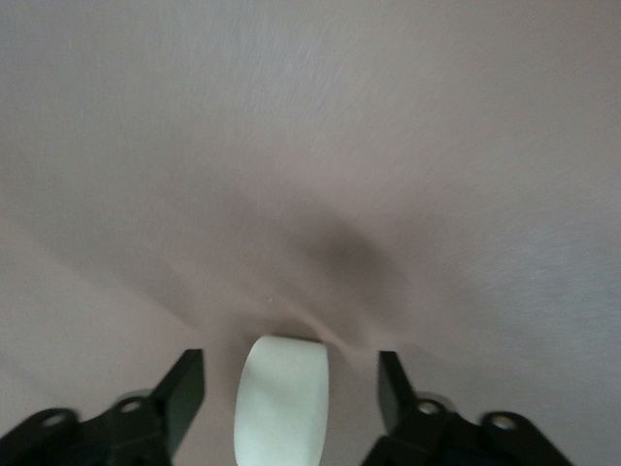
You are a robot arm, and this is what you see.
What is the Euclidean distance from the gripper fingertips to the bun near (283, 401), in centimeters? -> 2 cm away.
